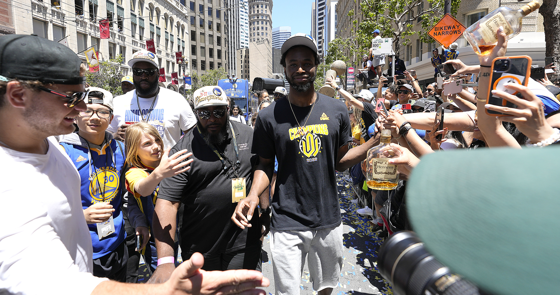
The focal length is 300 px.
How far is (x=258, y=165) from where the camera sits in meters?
2.61

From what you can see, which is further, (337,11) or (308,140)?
(337,11)

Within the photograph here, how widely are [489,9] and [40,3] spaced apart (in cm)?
3179

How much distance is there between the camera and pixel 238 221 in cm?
228

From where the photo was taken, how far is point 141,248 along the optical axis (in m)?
2.79

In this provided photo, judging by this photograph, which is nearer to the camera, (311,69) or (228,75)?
(311,69)

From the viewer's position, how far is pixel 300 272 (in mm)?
2508

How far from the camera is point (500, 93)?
1.40m

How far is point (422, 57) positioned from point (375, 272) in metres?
25.8

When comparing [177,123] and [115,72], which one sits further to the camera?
[115,72]

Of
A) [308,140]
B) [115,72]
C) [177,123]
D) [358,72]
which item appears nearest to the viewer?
[308,140]

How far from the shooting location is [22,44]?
3.97 ft

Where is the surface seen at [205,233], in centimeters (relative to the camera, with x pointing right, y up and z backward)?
(-64, -74, -255)

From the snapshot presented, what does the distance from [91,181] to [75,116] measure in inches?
47.3

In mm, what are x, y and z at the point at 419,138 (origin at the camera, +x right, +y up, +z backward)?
(1007, 68, -2148)

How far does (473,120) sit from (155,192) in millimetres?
2931

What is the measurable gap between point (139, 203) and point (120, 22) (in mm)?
36530

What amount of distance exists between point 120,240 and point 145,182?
0.63 m

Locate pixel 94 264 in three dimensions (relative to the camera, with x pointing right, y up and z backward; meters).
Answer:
(-1.46, -0.93, -2.35)

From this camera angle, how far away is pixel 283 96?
266cm

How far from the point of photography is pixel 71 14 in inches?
1008

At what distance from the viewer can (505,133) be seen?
61.8 inches

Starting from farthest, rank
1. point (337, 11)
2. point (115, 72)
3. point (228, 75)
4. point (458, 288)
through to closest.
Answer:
1. point (337, 11)
2. point (228, 75)
3. point (115, 72)
4. point (458, 288)
